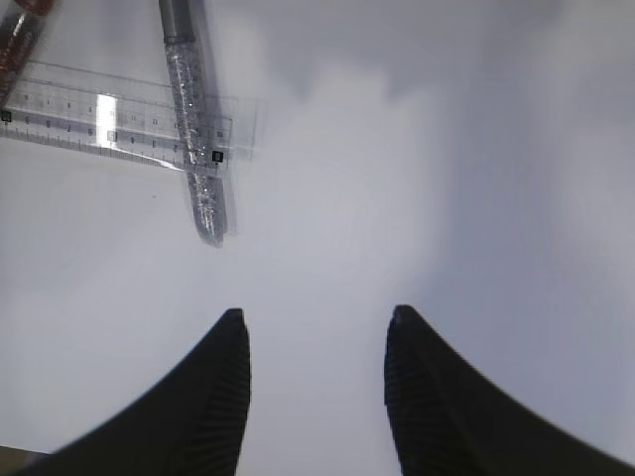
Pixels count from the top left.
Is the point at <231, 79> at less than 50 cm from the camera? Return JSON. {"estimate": true}
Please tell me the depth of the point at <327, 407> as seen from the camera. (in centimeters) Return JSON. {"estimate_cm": 29.0}
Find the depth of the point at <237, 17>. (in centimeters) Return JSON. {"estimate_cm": 21.9}
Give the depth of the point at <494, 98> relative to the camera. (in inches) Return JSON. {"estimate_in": 8.7}
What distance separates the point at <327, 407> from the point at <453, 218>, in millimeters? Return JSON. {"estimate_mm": 136}
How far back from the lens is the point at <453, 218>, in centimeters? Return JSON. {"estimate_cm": 24.3}
